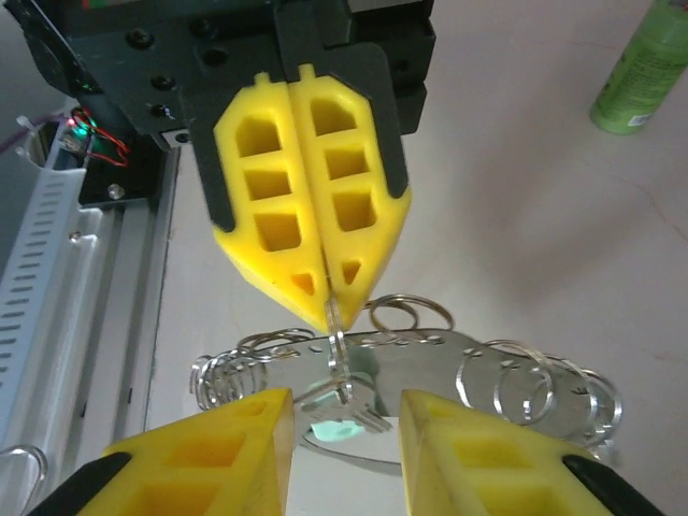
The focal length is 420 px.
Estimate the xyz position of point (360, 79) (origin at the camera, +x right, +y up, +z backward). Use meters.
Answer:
(0.005, 0.045, -0.105)

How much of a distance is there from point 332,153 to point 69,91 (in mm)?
325

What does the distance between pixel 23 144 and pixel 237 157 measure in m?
0.43

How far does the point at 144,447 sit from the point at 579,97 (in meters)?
0.49

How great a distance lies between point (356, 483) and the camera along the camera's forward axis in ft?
0.83

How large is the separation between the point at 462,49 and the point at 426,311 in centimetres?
33.1

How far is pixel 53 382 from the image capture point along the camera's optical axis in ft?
0.95

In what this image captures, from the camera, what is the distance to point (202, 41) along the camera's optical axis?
11.0 cm

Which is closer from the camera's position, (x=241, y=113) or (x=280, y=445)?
(x=280, y=445)

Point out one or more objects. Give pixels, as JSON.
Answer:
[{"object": "mint-headed key", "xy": [335, 429]}, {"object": "keyring", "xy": [410, 298]}]

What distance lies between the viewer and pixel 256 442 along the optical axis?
0.07 metres

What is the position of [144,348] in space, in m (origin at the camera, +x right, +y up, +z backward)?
(-0.142, -0.065, -0.303)

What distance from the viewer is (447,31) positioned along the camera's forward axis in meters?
0.50

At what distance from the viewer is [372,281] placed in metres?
0.11

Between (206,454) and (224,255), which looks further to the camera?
(224,255)

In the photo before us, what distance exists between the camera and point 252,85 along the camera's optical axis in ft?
0.34

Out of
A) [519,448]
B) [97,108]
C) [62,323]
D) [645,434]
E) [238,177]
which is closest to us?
[519,448]

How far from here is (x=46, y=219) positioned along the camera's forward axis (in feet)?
1.20
